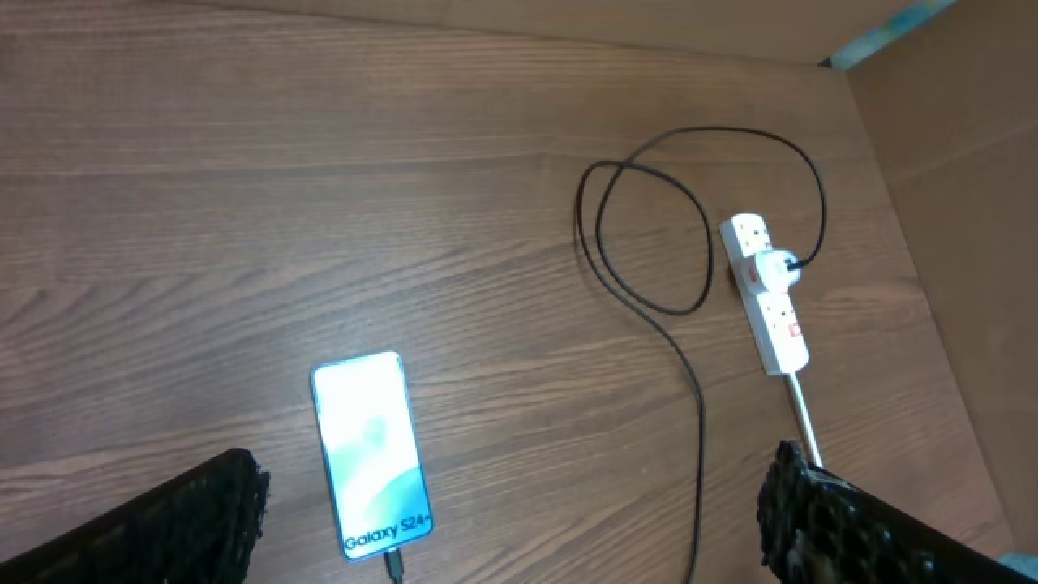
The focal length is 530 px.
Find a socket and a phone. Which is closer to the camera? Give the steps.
Socket: at (743, 229), depth ≈ 67.0 cm
Phone: at (373, 461), depth ≈ 44.0 cm
Depths: 44.0 < 67.0
Closer: phone
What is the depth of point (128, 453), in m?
0.379
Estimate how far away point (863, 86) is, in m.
0.902
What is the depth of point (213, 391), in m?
0.410
